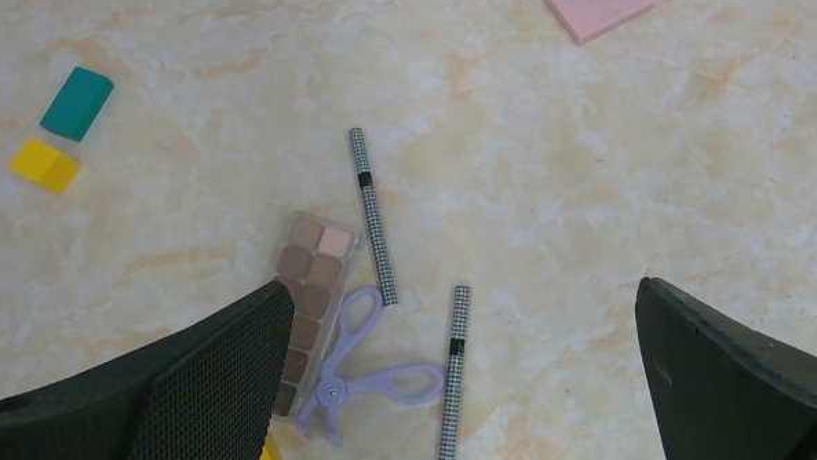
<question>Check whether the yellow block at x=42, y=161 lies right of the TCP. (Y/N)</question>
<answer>N</answer>
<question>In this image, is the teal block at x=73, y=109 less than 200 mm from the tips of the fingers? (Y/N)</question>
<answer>N</answer>
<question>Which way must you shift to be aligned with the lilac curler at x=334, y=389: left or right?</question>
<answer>Left</answer>
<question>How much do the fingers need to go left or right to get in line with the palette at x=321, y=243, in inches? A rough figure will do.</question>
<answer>Left 4 in</answer>
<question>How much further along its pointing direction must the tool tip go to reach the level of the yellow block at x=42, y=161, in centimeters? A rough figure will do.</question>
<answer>20 cm</answer>
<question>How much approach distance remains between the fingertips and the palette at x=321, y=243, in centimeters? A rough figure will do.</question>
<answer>16 cm</answer>
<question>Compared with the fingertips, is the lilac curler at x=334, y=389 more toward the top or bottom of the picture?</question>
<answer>Bottom</answer>
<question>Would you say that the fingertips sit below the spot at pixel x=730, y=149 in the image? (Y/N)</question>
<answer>Y</answer>
